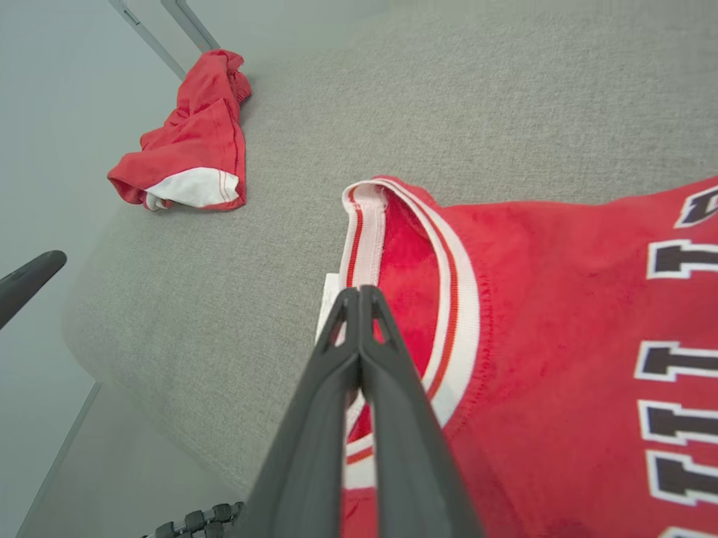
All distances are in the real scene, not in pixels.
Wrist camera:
**Question:** Any idea how far pixel (485, 117) is from pixel (638, 39)?
**Answer:** Around 3.9 in.

**Question:** Assess if pixel (476, 195) is at a larger distance from the camera than pixel (287, 164).
**Answer:** Nope.

**Question:** Can you tell how far pixel (366, 37) is from the camera?
**Answer:** Around 15.5 in.

**Question:** Who is nearer to the camera, pixel (496, 28) or pixel (638, 39)?
**Answer:** Pixel (638, 39).

